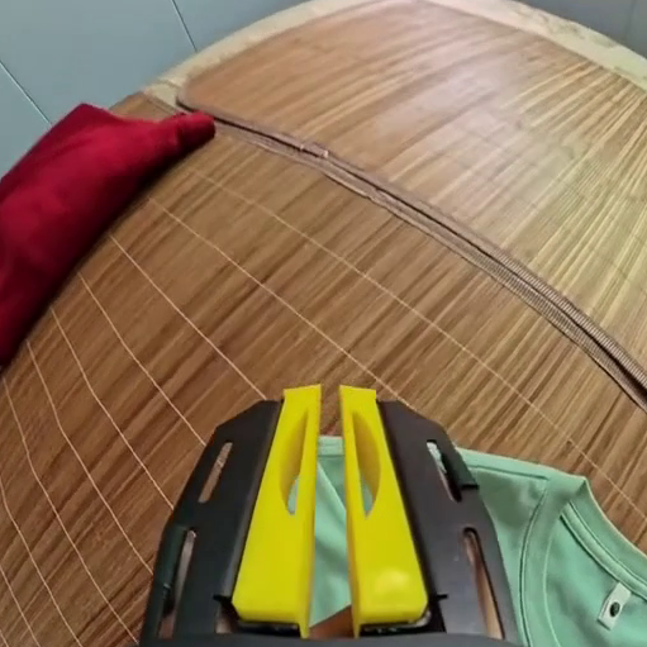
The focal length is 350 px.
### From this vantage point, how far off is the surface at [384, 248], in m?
around 0.344 m

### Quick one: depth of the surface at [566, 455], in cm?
around 22.9 cm

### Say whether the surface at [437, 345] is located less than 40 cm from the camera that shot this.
yes

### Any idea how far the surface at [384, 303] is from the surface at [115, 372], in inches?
around 11.4 in

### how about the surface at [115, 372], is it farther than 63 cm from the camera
no

